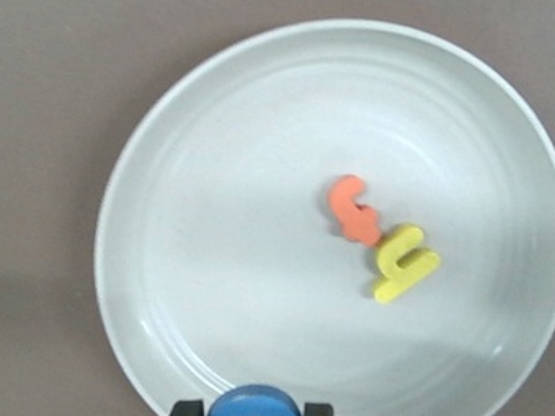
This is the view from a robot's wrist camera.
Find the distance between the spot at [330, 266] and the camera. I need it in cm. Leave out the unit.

28.1

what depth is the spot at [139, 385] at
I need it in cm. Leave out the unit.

26.6

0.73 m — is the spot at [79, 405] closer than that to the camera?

yes

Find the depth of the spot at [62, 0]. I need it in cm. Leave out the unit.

25.3

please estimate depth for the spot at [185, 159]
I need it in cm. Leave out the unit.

25.9

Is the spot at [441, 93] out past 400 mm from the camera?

no

